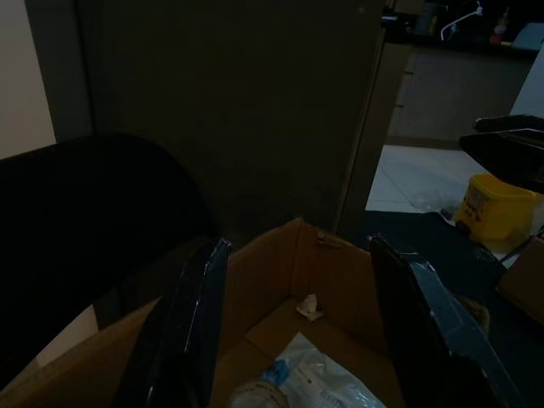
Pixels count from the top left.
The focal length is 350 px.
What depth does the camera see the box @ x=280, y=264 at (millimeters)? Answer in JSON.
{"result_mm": 545}
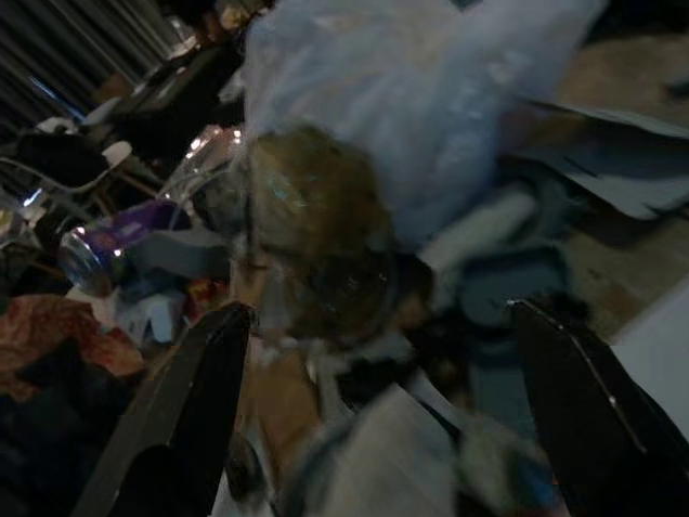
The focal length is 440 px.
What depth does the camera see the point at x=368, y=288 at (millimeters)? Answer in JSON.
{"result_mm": 243}
